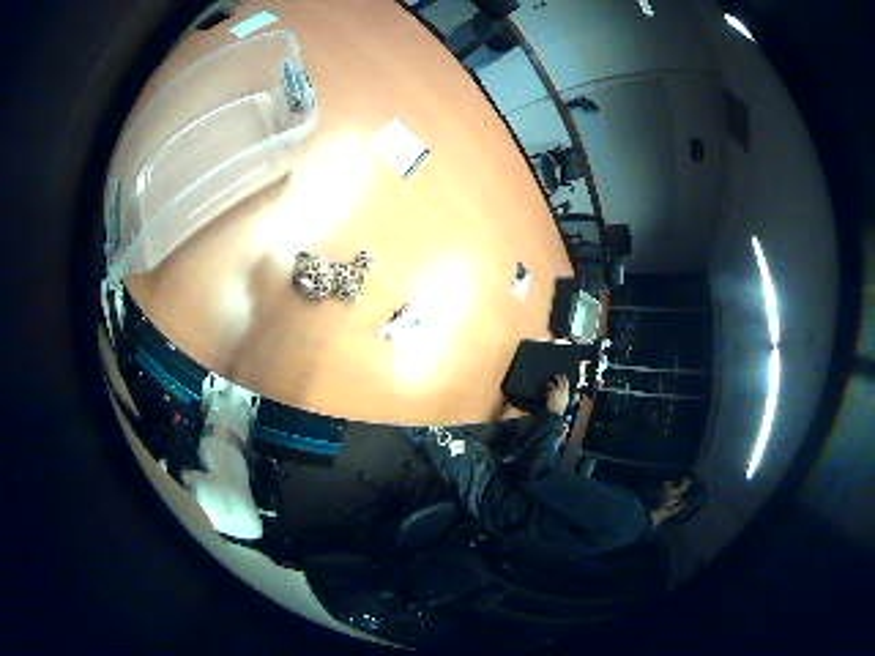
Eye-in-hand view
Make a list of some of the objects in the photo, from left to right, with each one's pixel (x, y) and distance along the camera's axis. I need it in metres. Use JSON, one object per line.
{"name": "leopard print plush toy", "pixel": [310, 271], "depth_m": 0.318}
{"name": "leopard print plush toy", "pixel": [348, 277], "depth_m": 0.374}
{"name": "white card", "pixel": [400, 148], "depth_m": 0.526}
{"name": "white card", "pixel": [520, 288], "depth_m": 0.993}
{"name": "black laptop", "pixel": [526, 381], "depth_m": 0.818}

